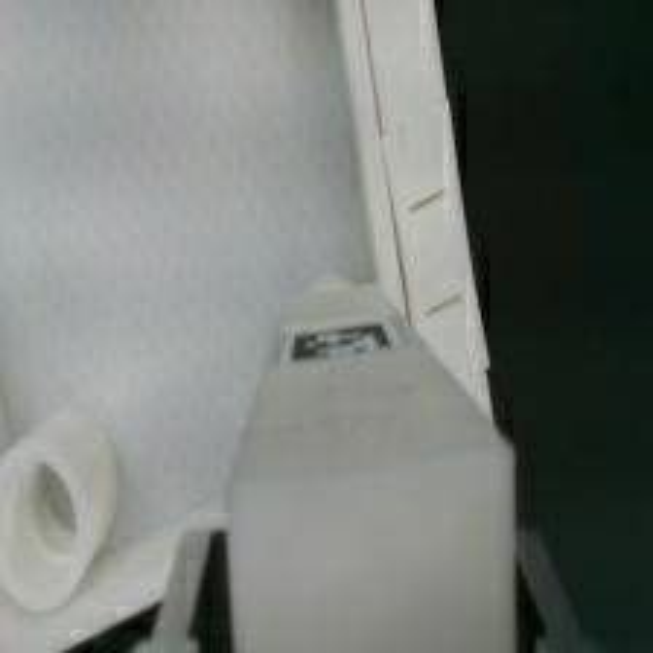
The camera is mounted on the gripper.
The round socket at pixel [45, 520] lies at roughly 16.6 cm from the camera.
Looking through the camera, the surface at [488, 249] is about 17.1 cm away.
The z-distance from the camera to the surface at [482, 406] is 14.8 cm.
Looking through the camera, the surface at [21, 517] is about 15.8 cm away.
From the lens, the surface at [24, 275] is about 17.3 cm away.
